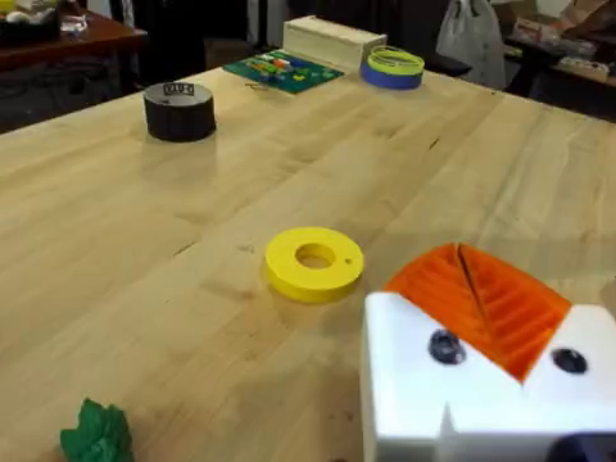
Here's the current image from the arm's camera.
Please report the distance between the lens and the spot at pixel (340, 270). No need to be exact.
0.41 m.
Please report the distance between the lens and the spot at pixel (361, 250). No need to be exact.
0.46 m.
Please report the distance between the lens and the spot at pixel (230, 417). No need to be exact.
0.31 m.
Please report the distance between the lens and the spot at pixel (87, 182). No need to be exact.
0.52 m.
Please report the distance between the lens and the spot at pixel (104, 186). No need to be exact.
0.52 m.
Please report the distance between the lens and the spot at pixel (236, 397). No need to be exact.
0.32 m.
